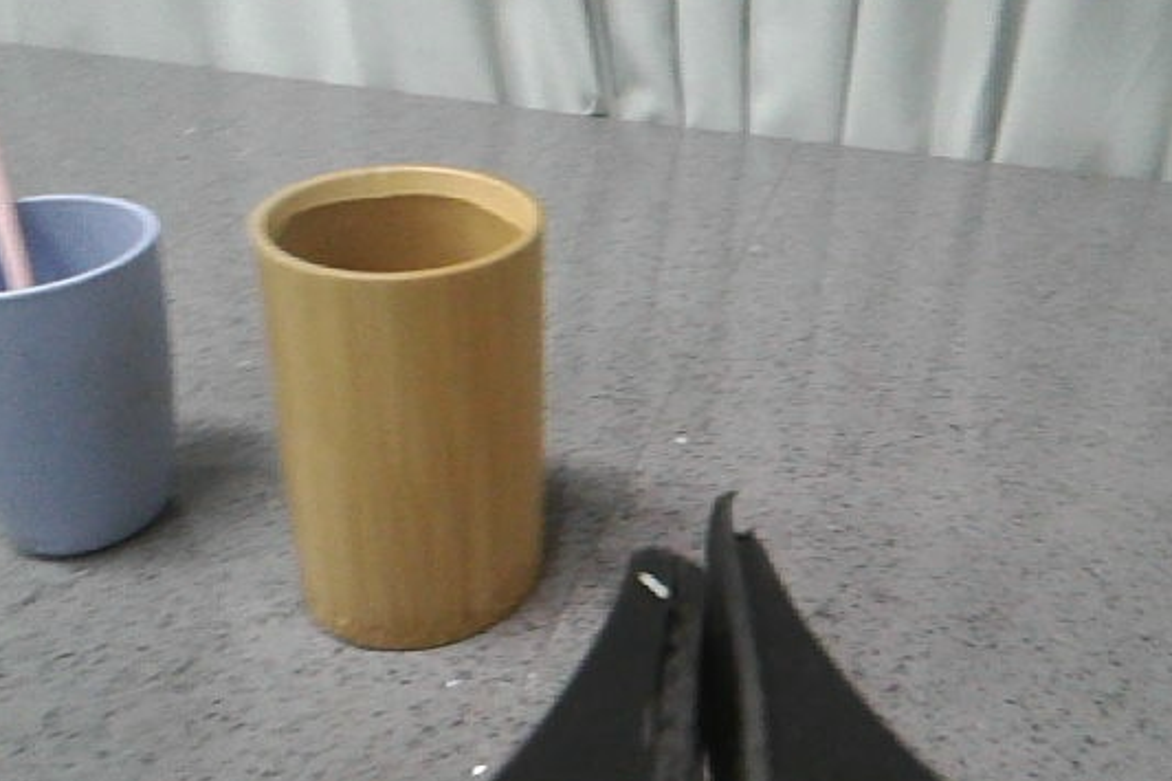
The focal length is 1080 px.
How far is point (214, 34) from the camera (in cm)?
88.0
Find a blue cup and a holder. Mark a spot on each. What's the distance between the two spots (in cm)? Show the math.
Blue cup: pixel (64, 375), depth ≈ 33.3 cm
Holder: pixel (403, 408), depth ≈ 29.9 cm
Difference in the image plane ≈ 11.1 cm
Depth difference = 33.3 − 29.9 = 3.4 cm
Distance = √(difference in the image plane² + depth difference²) = √(11.1² + 3.4²) = 11.6 cm
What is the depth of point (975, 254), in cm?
62.4
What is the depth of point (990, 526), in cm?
40.4
